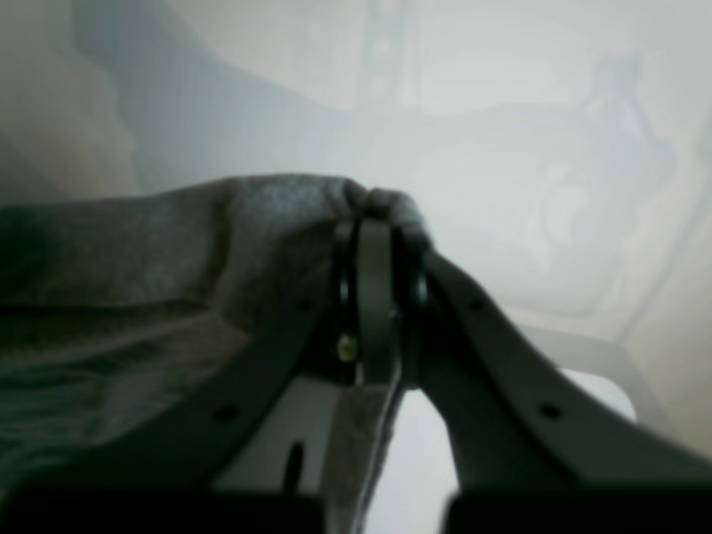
* **the spot at pixel (307, 126) or the spot at pixel (191, 44) farther away:** the spot at pixel (307, 126)
* **camera distance the spot at pixel (525, 185) minus the spot at pixel (425, 34):** 10.7 centimetres
* **the spot at pixel (515, 460) to the spot at pixel (191, 44) straight line:** 52.8 centimetres
* **the spot at pixel (186, 143) z-depth:** 56.0 centimetres
* **true distance the spot at pixel (307, 126) to the spot at pixel (525, 185):** 30.2 centimetres
* **sensor-to-spot at pixel (612, 139) distance:** 46.6 centimetres
* **range to the spot at pixel (515, 460):** 5.9 centimetres
